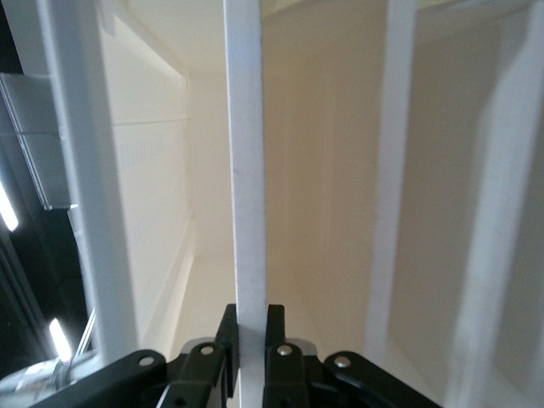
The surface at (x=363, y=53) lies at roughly 17.4cm from the camera.
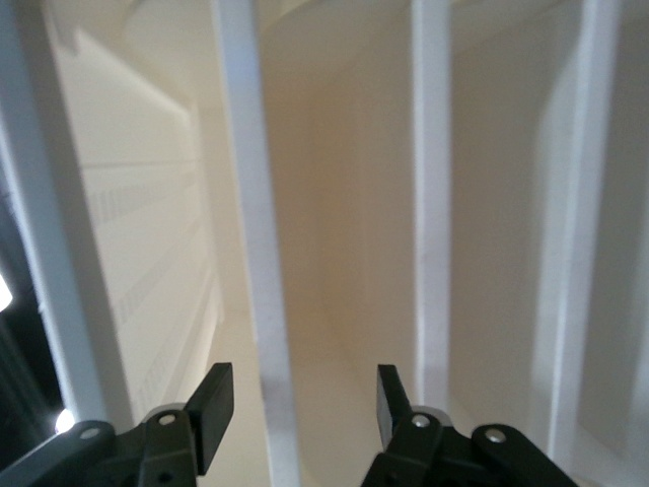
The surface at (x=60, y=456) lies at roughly 9.6cm from the camera.
